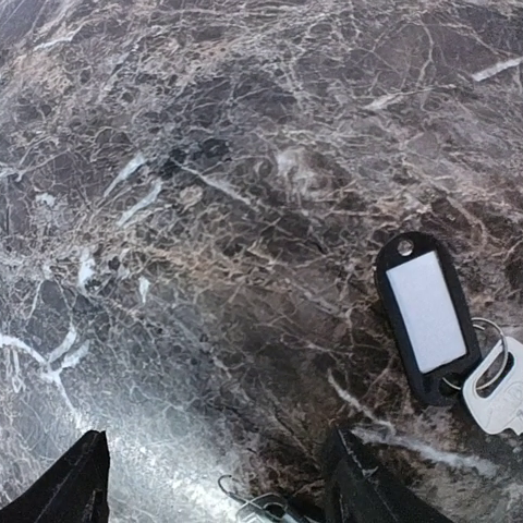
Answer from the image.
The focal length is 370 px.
what is distance of the key at (512, 408) to the camera
Answer in cm. Round it.
7 cm, roughly.
In the wrist camera image, what side-to-side and up-down translation aligns the tool tip with the key at (512, 408), in cm? Round it.
You'd go 8 cm right and 2 cm up.
